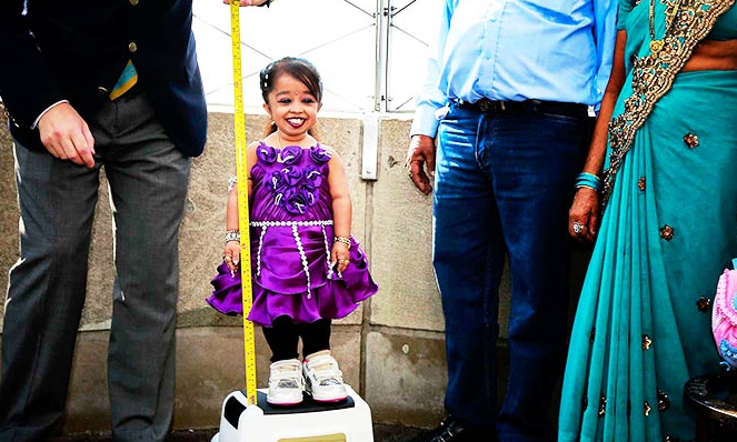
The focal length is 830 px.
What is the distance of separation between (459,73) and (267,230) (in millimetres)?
791

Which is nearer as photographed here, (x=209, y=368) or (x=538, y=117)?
(x=538, y=117)

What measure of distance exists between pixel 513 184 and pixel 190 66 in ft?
3.29

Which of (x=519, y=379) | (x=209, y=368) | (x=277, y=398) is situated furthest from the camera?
(x=209, y=368)

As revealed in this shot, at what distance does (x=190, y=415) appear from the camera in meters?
2.99

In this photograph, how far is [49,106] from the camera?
6.58 feet

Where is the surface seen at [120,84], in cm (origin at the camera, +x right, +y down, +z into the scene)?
(-66, -36, 222)

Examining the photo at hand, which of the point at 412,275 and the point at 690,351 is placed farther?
the point at 412,275

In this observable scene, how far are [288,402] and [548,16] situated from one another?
1347 mm

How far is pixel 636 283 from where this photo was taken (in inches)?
84.8

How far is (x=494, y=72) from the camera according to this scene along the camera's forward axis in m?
2.43

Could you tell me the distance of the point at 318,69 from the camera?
2.33 meters

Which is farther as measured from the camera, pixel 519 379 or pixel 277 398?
pixel 519 379

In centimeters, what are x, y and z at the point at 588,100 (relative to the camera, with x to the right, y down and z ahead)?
(66, -36, 245)

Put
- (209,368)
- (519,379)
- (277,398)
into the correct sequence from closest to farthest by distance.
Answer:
(277,398), (519,379), (209,368)

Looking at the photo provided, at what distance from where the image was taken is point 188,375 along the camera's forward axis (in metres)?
2.99

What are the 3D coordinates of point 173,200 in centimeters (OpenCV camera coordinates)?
(-55, -6, 234)

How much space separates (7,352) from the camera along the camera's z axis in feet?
7.15

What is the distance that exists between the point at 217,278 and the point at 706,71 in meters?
1.40

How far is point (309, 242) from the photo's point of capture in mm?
2209

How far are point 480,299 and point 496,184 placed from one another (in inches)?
15.7

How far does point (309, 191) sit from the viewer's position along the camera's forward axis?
2.25 meters

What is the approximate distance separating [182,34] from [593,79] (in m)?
1.21
